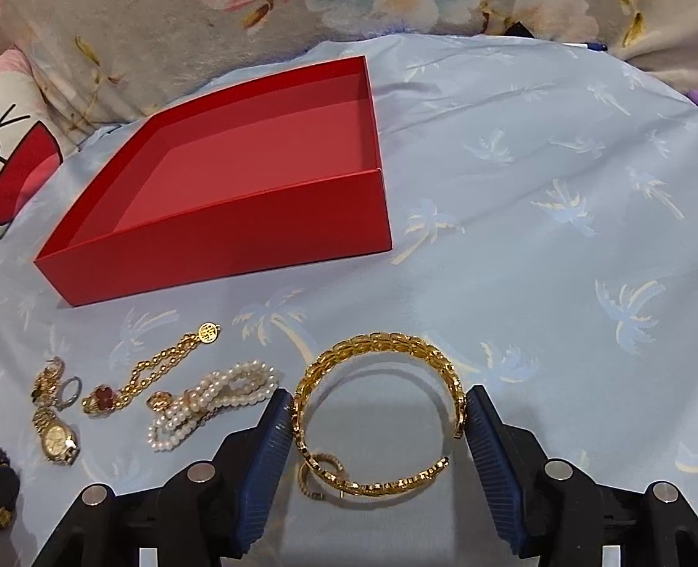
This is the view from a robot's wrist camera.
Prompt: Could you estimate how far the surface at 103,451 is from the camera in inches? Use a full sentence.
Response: The depth of the surface at 103,451 is 5.8 inches.

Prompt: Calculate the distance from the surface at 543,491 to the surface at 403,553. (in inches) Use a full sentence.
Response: Measured point to point, the surface at 543,491 and the surface at 403,553 are 2.4 inches apart.

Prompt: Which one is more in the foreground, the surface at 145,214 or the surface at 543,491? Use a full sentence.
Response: In the depth comparison of the surface at 145,214 and the surface at 543,491, the closer one is the surface at 543,491.

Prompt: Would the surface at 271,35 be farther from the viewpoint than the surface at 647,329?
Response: yes

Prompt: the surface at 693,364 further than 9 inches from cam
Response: no

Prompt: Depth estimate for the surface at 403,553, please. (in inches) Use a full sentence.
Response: In camera coordinates, the surface at 403,553 has a depth of 4.0 inches.

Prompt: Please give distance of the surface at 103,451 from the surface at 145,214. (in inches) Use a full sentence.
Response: The 3D distance between the surface at 103,451 and the surface at 145,214 comes to 8.3 inches.

